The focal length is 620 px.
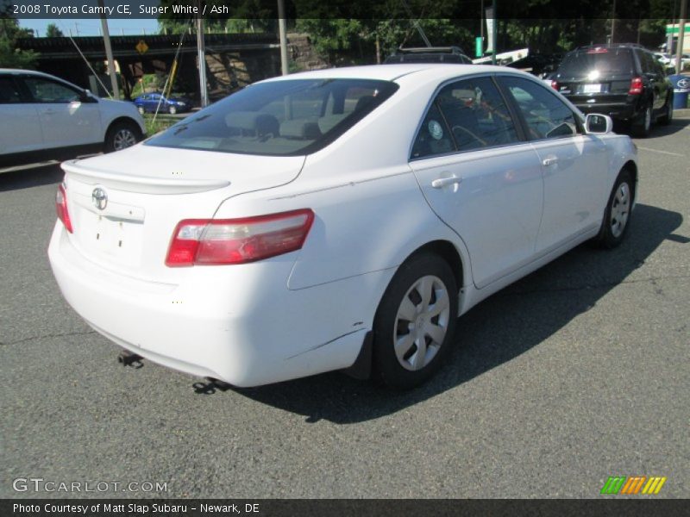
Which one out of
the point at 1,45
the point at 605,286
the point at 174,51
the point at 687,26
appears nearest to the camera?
the point at 605,286

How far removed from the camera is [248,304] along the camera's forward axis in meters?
2.43

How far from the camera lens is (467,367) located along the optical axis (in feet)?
11.4

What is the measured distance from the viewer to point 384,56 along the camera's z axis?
170 feet

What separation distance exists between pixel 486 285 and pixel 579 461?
1.23 m

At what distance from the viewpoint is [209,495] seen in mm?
2510

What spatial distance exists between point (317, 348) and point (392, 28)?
174 ft

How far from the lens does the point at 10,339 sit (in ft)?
12.8

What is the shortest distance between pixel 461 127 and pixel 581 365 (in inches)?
58.9

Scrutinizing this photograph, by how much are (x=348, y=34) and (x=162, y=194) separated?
53.0 meters

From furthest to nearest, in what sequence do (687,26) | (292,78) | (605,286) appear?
1. (687,26)
2. (605,286)
3. (292,78)

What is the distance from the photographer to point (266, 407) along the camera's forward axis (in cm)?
314

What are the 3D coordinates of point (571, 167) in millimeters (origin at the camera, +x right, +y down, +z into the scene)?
(1567, -630, 4309)

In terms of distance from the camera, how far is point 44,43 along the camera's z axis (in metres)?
39.4

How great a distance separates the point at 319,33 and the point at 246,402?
5361cm

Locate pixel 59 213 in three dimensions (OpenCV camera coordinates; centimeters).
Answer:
(-156, -25, 339)

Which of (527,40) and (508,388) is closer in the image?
(508,388)

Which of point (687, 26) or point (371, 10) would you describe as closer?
point (371, 10)

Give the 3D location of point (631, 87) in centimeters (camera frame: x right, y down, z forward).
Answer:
(559, -333, 1212)

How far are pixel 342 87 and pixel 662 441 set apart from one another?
7.87 ft

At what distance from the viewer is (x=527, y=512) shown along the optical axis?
2.39m

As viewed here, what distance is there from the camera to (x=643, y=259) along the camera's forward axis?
5203mm

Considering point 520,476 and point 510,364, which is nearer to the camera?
point 520,476
